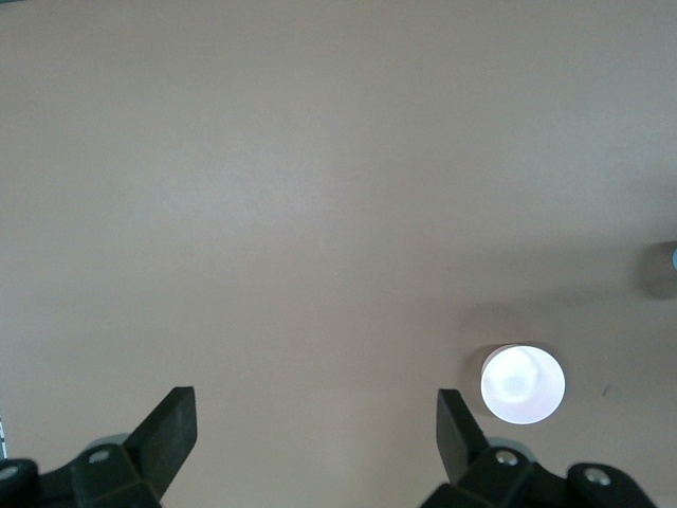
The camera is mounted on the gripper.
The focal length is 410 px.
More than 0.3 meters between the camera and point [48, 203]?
Yes.
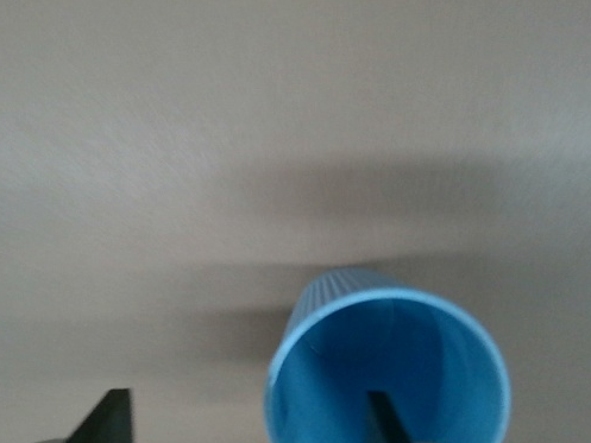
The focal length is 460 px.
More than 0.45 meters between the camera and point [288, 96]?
No.
